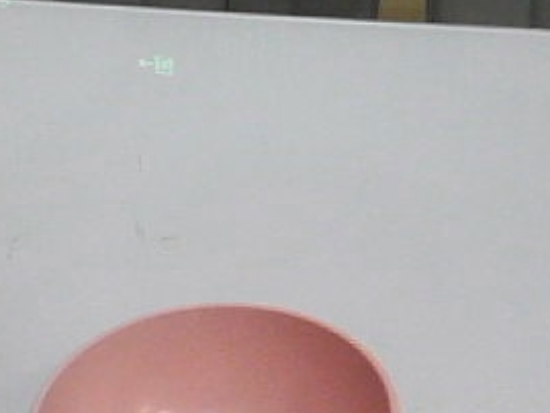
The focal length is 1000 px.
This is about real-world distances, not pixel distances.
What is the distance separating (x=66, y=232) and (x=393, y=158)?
0.223 metres

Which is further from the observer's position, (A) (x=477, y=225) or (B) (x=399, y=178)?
(B) (x=399, y=178)

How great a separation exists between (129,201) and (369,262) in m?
0.164

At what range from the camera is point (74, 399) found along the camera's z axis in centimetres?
38.8

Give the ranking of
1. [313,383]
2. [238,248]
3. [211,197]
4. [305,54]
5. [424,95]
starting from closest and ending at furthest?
[313,383] < [238,248] < [211,197] < [424,95] < [305,54]

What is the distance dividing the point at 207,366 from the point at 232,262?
146mm

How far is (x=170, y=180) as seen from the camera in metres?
0.653

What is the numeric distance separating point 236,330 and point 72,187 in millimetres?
264

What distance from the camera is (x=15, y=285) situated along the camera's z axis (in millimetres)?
548

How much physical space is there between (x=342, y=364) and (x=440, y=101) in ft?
1.279

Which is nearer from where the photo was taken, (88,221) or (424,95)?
(88,221)

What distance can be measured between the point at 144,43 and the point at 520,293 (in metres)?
0.471

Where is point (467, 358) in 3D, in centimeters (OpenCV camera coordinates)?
(9.1, 7.3, 48.2)

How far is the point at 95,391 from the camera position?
396 millimetres

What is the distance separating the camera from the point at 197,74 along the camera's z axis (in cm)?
82.0

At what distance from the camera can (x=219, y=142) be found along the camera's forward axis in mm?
705

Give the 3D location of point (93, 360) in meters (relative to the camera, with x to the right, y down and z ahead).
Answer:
(-0.073, 0.062, 0.400)

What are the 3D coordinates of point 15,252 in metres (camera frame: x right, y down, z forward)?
(-0.151, 0.027, 0.579)

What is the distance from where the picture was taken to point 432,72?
2.653 feet

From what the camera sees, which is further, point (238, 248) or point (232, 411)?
point (238, 248)

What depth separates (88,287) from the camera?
21.43 inches

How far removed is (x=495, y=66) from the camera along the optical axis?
813 millimetres

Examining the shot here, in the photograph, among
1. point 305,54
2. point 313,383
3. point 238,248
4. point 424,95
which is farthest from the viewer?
point 305,54
